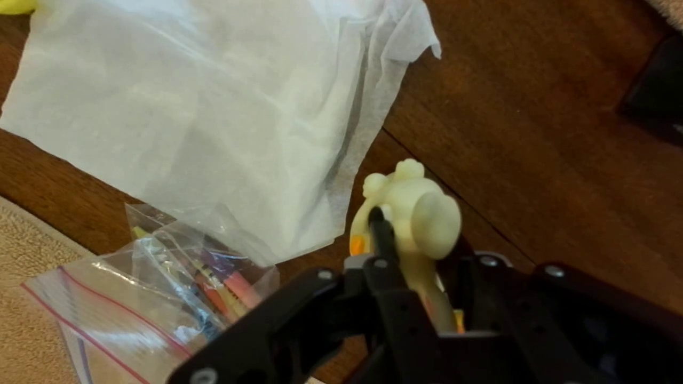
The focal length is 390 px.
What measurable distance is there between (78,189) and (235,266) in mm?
102

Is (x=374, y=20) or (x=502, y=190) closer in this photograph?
(x=374, y=20)

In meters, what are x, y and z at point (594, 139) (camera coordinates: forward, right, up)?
(0.246, 0.157, 0.035)

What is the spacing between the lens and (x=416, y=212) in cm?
16.3

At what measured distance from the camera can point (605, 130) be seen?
245 millimetres

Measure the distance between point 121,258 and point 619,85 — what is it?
297 mm

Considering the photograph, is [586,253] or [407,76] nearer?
[407,76]

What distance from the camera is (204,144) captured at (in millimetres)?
226

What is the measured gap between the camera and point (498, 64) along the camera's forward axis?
0.229 metres

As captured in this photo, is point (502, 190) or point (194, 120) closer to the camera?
point (194, 120)

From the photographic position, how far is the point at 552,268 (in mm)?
122

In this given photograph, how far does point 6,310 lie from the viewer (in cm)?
24.1

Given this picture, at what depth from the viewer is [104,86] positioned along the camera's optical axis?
0.211 m

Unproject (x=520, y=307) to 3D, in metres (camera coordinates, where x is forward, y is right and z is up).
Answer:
(0.097, 0.044, -0.028)

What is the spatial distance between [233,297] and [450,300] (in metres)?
0.140

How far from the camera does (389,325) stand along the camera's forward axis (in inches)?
3.57

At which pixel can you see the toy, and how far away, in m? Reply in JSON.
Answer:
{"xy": [411, 194], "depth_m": 0.173}

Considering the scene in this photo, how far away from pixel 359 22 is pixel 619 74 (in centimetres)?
16.4
